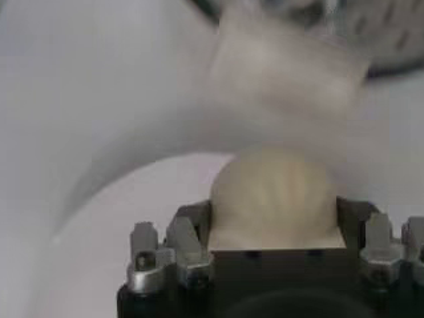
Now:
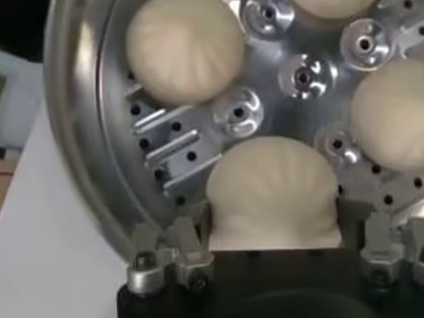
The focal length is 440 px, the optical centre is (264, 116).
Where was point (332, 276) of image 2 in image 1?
on the gripper
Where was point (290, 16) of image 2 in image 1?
out of view
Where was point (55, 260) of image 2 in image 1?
[48, 94]
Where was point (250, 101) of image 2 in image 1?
out of view
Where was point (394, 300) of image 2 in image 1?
on the gripper
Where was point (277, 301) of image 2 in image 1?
on the gripper
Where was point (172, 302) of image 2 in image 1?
on the gripper
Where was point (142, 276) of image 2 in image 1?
on the gripper
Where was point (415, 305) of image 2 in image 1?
on the gripper
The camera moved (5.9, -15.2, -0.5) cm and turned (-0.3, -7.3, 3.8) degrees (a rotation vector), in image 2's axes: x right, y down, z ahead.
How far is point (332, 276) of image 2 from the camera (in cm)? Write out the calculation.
Match in image 1: it moves with the camera, so can't triangulate
Estimated depth ≈ 15.3 cm
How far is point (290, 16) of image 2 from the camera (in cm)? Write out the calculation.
Match in image 1: out of view, so can't triangulate
Estimated depth ≈ 31.2 cm
